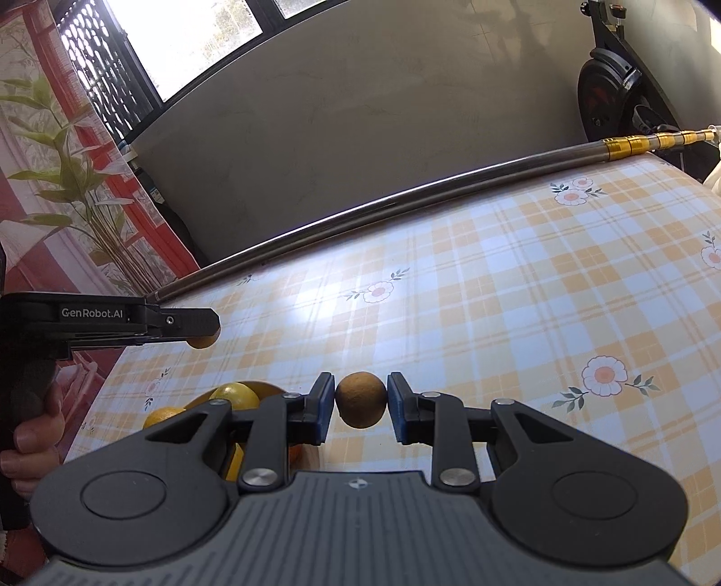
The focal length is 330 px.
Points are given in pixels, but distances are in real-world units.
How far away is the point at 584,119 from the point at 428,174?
0.719m

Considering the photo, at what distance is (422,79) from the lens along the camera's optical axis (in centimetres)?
109.0

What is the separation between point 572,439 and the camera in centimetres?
6.2

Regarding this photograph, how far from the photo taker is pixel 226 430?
79 mm

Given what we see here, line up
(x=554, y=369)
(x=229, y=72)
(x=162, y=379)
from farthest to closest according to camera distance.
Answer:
(x=229, y=72)
(x=162, y=379)
(x=554, y=369)

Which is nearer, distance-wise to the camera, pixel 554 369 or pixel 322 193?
pixel 554 369

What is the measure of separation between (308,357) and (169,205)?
168.6 centimetres

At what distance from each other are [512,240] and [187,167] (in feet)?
5.298

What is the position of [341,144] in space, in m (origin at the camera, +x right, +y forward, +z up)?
(-0.067, 1.308, 0.644)

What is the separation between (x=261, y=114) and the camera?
1.245m

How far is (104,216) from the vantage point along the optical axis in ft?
2.522

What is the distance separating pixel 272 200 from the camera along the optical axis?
1.509 metres

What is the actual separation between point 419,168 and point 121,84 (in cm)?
176.9

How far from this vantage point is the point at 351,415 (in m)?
0.124

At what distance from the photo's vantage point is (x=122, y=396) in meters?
0.397

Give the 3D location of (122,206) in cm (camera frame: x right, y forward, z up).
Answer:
(-72.6, 82.5, 28.2)

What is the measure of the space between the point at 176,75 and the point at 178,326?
1.764 metres

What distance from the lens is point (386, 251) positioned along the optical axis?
378 mm

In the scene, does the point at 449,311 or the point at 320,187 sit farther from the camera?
the point at 320,187

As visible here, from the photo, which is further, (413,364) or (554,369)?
(413,364)

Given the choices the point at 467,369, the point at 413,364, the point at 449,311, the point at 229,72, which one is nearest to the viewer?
the point at 467,369

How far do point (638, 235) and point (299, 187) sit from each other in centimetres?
141.0

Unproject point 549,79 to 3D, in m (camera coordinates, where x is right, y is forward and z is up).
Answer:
(0.775, 0.979, 0.882)
